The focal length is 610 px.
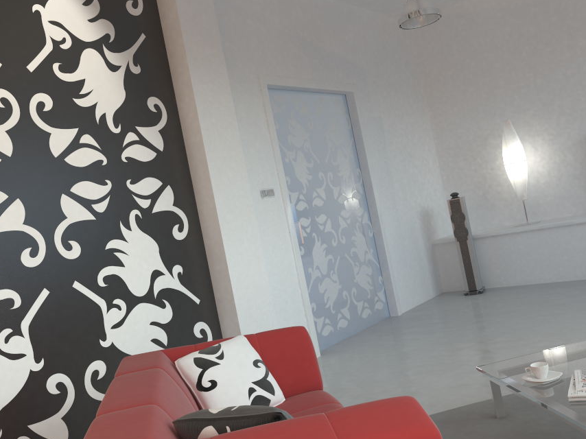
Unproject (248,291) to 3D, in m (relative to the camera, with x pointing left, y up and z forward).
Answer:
(0.34, -0.54, 4.59)

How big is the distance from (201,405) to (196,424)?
930 millimetres

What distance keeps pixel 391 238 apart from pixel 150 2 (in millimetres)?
3556

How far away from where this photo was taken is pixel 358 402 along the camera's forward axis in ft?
12.8

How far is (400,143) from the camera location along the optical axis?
7.21 meters

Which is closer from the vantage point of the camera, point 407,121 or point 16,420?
point 16,420

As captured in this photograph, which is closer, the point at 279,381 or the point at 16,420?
the point at 279,381

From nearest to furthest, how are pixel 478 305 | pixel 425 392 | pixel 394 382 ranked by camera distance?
pixel 425 392
pixel 394 382
pixel 478 305

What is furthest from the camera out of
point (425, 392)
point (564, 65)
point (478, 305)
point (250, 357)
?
point (564, 65)

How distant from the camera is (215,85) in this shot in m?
4.66

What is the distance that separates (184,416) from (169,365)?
95 centimetres

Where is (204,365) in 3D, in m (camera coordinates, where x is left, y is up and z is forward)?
(0.40, -0.66, 2.78)

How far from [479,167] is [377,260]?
6.82 feet

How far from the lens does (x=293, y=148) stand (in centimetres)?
576

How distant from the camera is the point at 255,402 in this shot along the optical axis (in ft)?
9.05

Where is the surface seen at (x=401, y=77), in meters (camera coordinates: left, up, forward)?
(-1.35, 1.76, 7.50)

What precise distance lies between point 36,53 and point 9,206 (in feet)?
3.22

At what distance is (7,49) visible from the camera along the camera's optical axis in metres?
3.65

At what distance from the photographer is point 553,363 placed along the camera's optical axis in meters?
2.93

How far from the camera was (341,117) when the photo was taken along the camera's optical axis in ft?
21.3

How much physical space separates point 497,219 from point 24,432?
232 inches

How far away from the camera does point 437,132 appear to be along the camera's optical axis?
311 inches

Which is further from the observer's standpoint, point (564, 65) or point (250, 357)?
point (564, 65)
